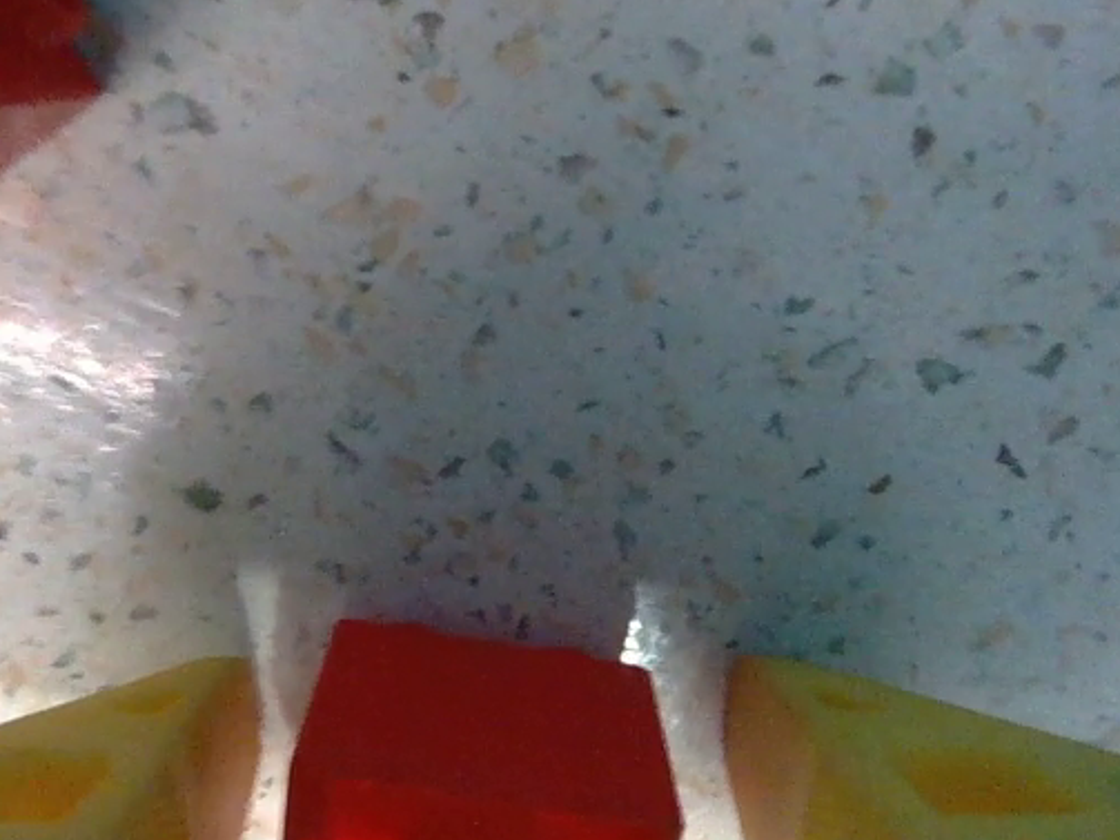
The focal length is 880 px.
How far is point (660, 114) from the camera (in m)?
0.072
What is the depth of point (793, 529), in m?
0.084
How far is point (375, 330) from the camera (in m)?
0.079
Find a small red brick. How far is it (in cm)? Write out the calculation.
Location: (479, 758)
Edges: (292, 762), (669, 762)
Apparent size = 669 − 292 = 377 px
Actual size ≈ 3.1 cm
Distance = focal length × actual size / apparent size = 880 × 3.1 / 377 = 7.2 cm
